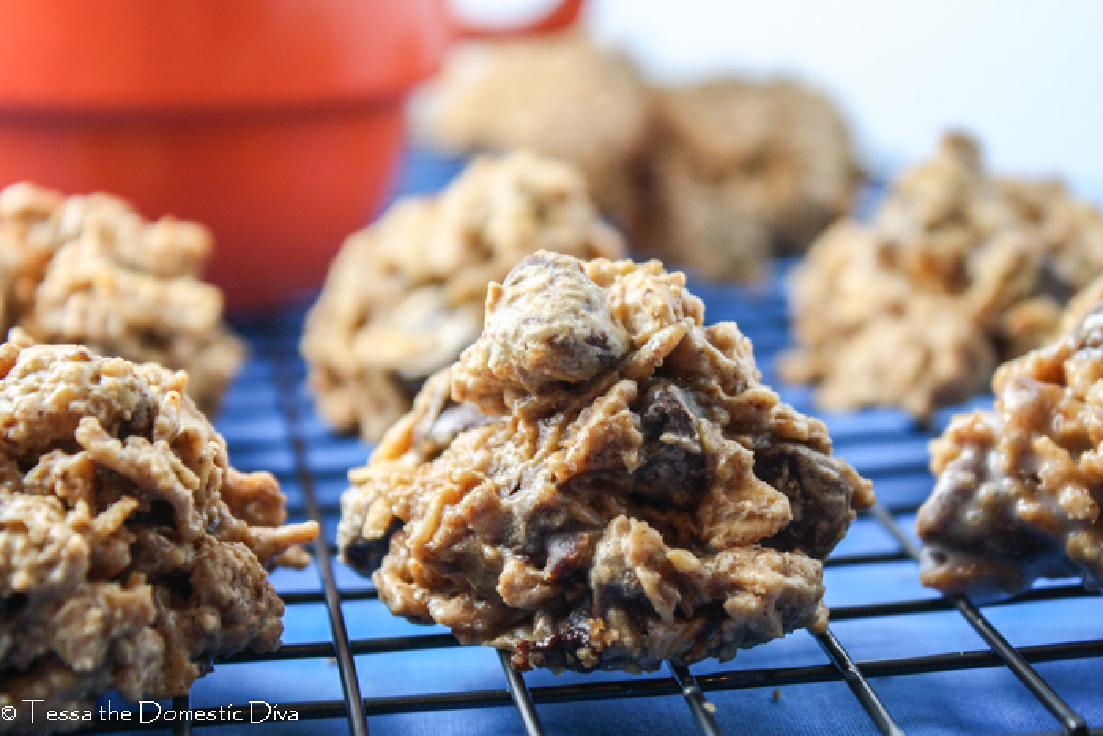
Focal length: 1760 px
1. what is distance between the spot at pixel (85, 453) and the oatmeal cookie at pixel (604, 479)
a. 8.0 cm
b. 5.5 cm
b. 5.5 cm
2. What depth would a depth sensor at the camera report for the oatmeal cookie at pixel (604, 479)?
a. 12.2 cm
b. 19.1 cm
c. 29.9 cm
b. 19.1 cm
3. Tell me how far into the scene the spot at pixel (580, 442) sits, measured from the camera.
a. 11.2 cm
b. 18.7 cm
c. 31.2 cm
b. 18.7 cm
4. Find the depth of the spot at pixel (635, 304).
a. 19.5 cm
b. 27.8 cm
a. 19.5 cm
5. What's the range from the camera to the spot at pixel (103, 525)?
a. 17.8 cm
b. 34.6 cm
a. 17.8 cm
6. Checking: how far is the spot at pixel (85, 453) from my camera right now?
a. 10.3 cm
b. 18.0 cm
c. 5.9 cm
b. 18.0 cm
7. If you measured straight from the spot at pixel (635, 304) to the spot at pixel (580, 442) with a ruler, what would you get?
1.8 cm
